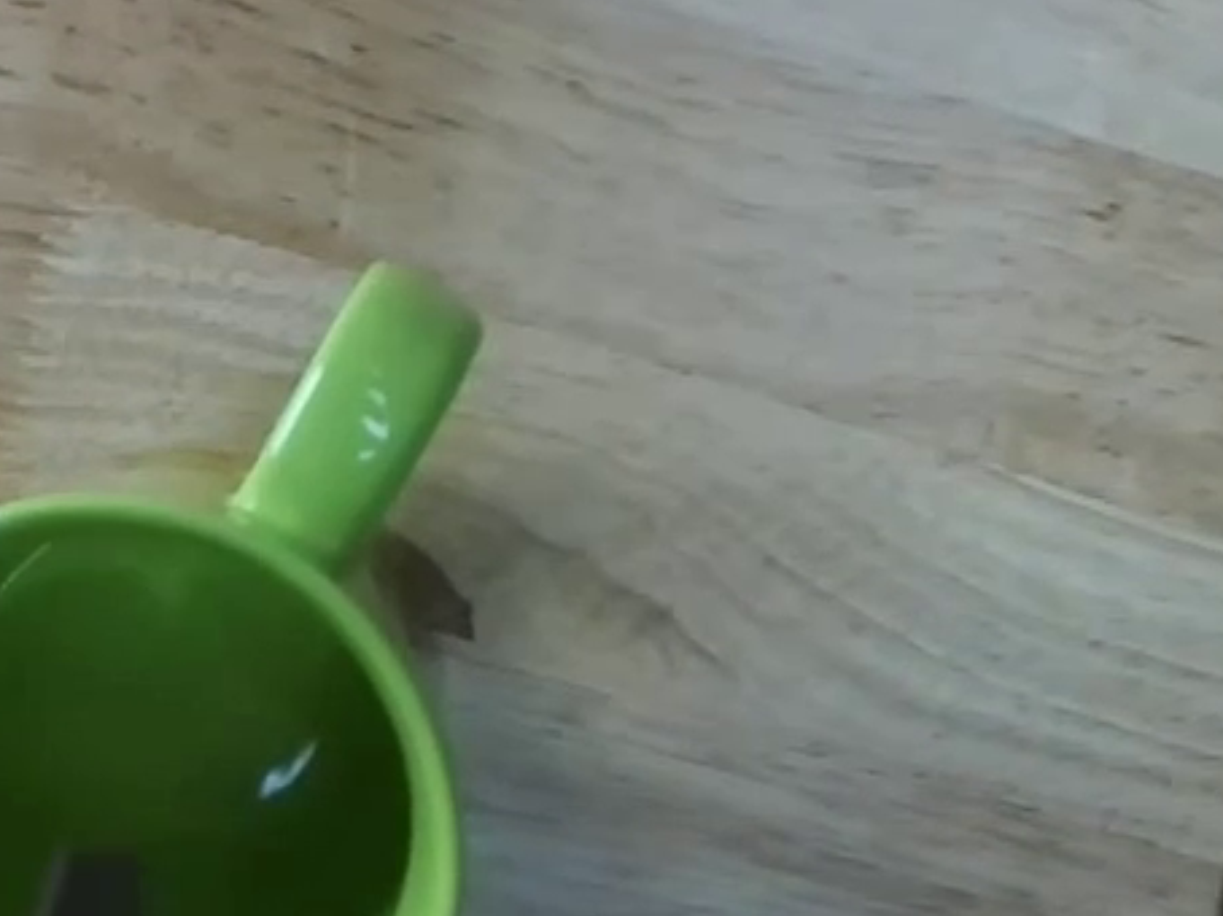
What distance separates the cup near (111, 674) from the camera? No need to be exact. around 32 centimetres
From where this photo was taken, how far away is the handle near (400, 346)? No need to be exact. around 24 centimetres
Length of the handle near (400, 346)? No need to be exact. around 4 centimetres
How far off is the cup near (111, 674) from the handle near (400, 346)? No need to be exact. around 10 centimetres
